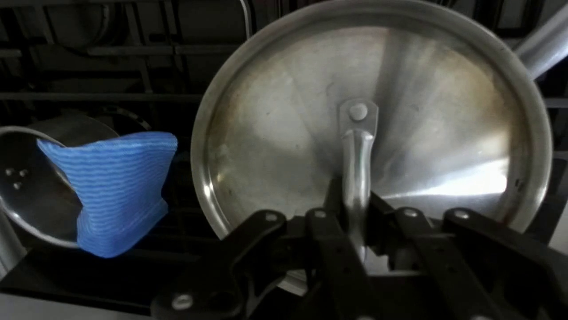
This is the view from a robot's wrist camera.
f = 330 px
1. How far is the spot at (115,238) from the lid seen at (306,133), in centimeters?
28.9
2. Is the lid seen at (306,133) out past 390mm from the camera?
nope
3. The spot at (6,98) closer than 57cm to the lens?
yep
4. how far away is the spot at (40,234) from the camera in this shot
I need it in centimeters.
39.0
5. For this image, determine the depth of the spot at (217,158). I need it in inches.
8.4
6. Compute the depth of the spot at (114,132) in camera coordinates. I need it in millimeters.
379
